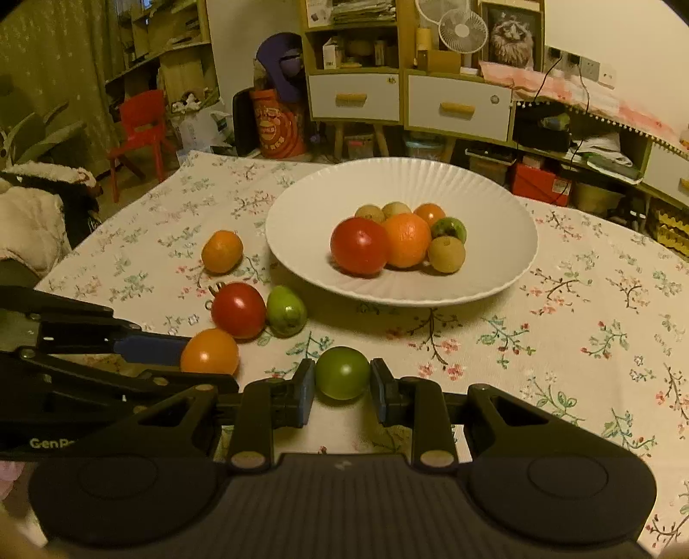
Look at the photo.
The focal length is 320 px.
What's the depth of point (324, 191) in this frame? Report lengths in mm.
286 mm

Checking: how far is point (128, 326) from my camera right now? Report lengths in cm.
14.8 cm

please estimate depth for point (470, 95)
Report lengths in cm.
85.3 cm

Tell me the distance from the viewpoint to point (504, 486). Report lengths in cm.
4.3 cm

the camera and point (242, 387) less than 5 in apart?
nope

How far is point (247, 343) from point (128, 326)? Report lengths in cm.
8.1 cm

